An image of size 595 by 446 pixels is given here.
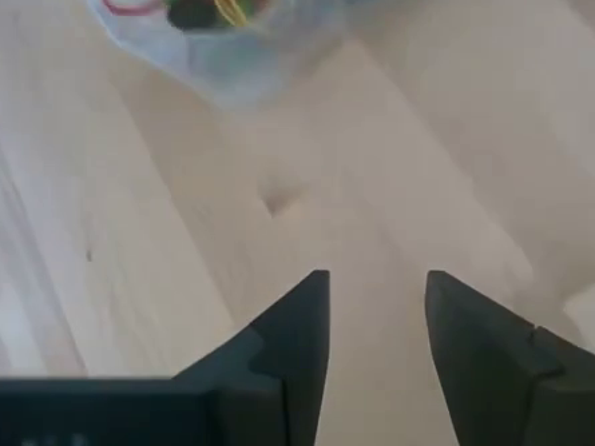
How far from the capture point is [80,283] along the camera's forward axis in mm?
272

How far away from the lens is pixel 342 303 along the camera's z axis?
0.22 metres

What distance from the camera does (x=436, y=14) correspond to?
22.8 centimetres

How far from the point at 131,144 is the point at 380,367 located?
0.20m

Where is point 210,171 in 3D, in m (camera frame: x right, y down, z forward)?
(-0.049, -0.030, 0.257)

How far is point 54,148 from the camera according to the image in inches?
11.83

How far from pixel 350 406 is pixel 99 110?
0.24 m

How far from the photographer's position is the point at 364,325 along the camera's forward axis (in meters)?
0.21

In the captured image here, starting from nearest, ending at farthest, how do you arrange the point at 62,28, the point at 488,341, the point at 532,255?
1. the point at 488,341
2. the point at 532,255
3. the point at 62,28

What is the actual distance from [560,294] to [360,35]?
0.560 ft

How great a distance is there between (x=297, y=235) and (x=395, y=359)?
0.08 metres

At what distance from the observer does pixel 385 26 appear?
0.24 metres

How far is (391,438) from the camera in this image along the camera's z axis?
7.71 inches

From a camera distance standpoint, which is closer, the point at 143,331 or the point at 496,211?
the point at 496,211

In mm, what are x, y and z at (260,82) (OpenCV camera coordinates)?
(-21, -82, 256)

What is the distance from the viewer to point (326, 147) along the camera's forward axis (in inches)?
9.24

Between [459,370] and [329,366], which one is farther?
[329,366]

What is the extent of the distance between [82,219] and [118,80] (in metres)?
0.09

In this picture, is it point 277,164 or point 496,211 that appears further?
point 277,164

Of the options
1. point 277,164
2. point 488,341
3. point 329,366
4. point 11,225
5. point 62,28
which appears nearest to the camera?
point 488,341

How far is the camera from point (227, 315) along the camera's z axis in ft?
0.77

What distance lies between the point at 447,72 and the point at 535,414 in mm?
199

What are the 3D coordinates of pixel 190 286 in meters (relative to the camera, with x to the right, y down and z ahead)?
(-0.058, 0.035, 0.247)
